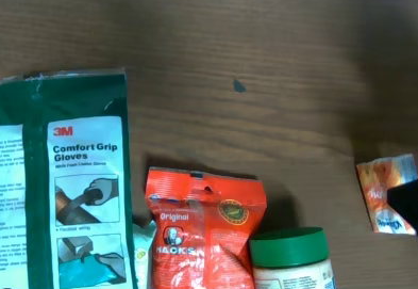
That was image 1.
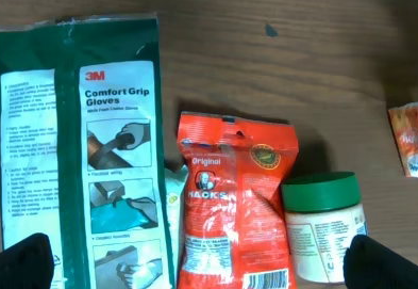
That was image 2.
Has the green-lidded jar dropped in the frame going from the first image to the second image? no
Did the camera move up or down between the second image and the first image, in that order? up
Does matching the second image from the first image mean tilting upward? no
